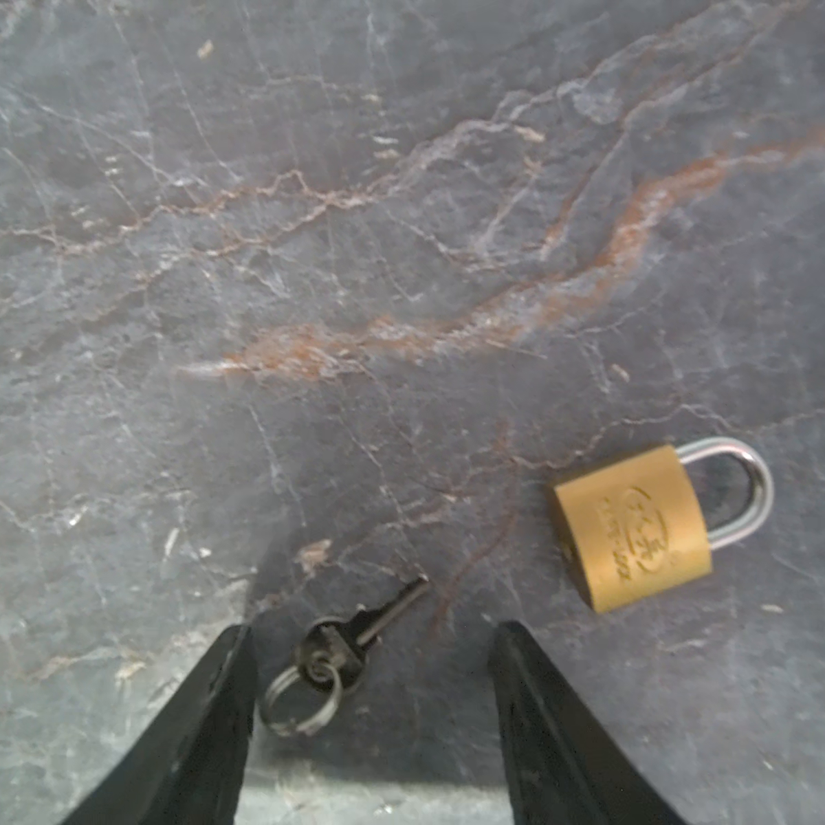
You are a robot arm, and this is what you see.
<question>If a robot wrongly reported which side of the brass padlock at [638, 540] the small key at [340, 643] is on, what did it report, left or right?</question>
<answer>right</answer>
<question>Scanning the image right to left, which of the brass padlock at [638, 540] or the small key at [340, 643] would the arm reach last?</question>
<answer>the small key</answer>
